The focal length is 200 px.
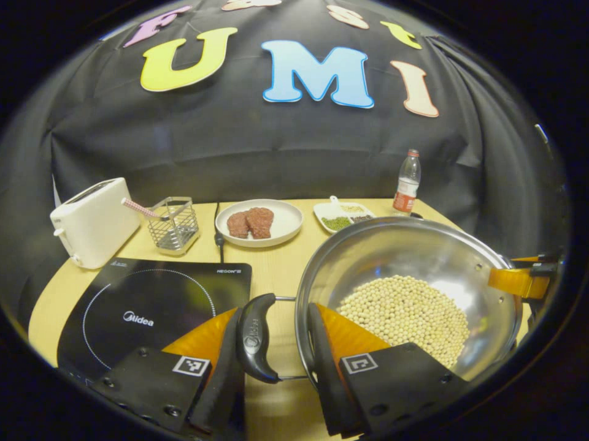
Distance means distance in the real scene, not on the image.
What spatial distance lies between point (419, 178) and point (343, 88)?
39.2 cm

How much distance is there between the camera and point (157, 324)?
0.512ft

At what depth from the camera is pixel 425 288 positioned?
205mm

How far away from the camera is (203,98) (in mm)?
425

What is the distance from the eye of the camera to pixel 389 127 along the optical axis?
55.7 centimetres

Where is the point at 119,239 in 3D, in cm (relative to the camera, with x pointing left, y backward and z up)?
(43.5, -34.5, -5.4)

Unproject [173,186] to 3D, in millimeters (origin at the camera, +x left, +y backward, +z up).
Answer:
(398, -556, 132)

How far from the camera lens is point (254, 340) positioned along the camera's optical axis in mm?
89

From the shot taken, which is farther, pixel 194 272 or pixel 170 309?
pixel 194 272

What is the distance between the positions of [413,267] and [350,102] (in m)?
0.578

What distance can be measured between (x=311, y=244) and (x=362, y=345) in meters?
0.343

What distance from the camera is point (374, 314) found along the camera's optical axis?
0.177m

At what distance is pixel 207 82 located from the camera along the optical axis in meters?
0.398

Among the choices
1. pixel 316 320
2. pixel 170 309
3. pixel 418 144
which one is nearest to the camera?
pixel 316 320

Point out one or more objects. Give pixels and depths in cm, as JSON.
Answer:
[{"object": "induction cooktop", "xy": [150, 312], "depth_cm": 16.9}]

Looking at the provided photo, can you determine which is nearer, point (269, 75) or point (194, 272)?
point (194, 272)

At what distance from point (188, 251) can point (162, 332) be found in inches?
9.91

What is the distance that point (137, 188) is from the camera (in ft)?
1.705
